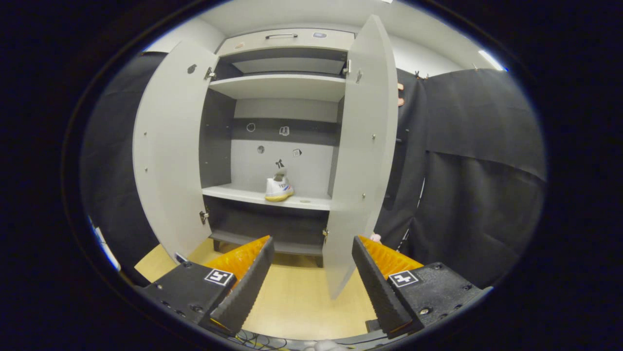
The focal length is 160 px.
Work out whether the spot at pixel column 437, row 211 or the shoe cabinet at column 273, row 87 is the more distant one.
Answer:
the spot at pixel column 437, row 211
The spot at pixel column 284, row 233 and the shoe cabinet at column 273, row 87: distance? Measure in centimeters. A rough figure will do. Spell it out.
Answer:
sixty-five centimetres
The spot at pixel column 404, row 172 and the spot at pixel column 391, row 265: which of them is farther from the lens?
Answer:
the spot at pixel column 404, row 172
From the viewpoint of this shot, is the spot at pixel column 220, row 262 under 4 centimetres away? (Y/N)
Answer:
N
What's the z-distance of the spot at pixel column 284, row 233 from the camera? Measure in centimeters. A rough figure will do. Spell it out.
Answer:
sixty centimetres
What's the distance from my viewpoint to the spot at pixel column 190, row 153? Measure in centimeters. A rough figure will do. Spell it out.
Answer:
thirty-eight centimetres
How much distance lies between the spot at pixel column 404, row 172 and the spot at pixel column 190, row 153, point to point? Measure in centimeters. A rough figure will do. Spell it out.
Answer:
one hundred twenty-two centimetres
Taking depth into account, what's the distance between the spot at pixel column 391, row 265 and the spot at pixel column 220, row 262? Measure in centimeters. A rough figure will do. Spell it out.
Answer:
thirteen centimetres
